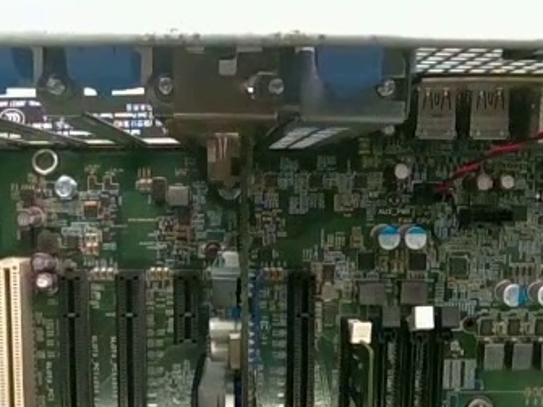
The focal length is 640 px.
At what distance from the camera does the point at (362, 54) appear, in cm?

Close to 10.8 cm.

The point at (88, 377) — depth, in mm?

The camera is 225 mm from the point at (88, 377).

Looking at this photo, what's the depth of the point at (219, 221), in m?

I'd say 0.229 m.

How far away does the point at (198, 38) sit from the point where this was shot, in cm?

About 7.9 cm.

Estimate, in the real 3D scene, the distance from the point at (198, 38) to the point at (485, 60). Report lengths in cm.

Close to 11.8 cm.

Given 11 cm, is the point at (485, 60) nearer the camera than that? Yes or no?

No.

